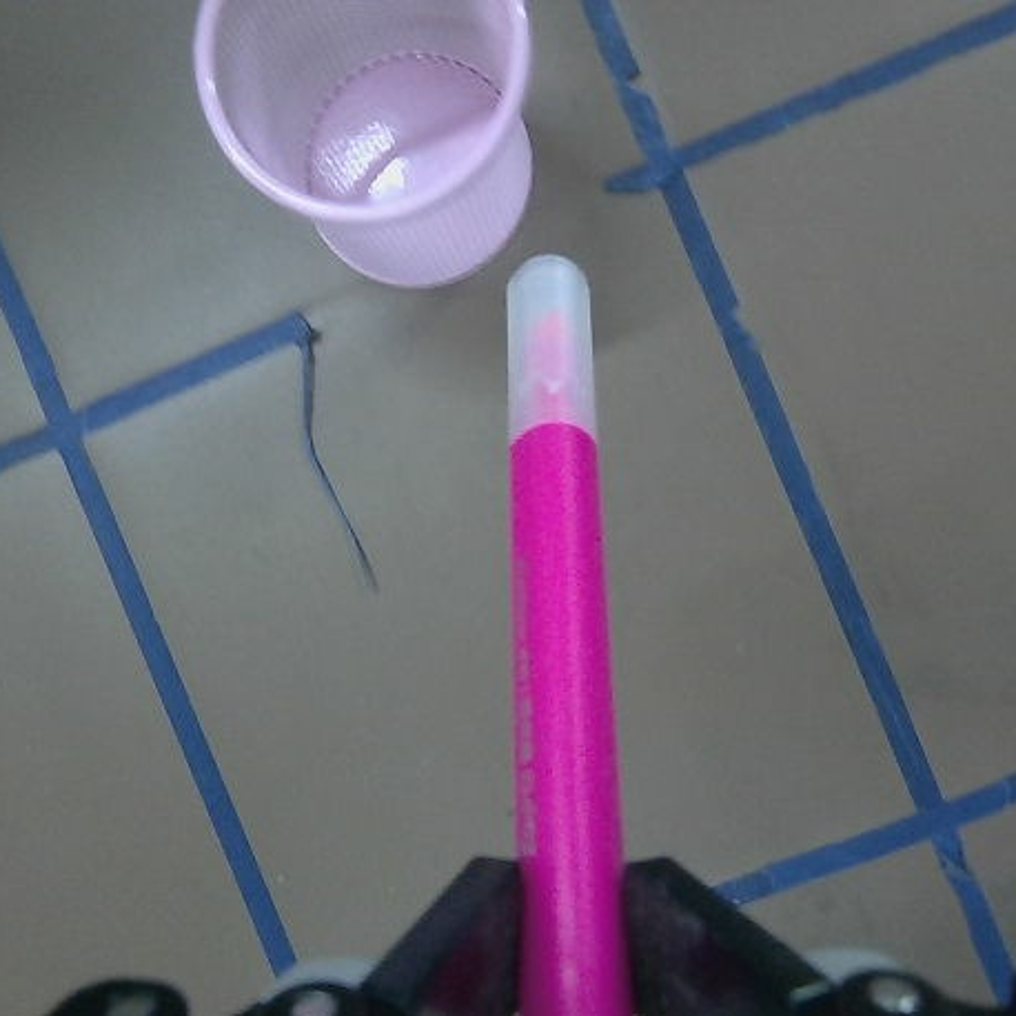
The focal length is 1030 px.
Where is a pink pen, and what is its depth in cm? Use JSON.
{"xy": [566, 664], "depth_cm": 16.2}
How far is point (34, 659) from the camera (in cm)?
38.8
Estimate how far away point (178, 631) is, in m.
0.38
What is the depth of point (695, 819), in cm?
37.0
